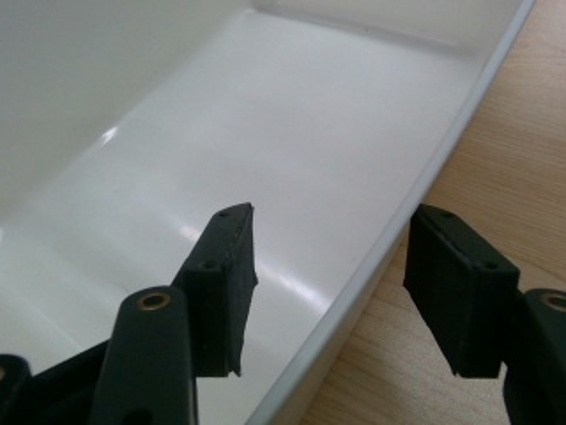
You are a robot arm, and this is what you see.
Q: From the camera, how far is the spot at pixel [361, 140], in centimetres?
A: 20.5 cm
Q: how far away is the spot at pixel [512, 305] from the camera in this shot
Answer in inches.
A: 2.8 in
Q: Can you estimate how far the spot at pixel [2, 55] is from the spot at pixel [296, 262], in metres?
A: 0.168 m
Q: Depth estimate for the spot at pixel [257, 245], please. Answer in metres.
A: 0.180 m
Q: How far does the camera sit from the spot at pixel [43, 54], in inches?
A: 7.7 in
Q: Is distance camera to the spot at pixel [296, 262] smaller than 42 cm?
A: yes
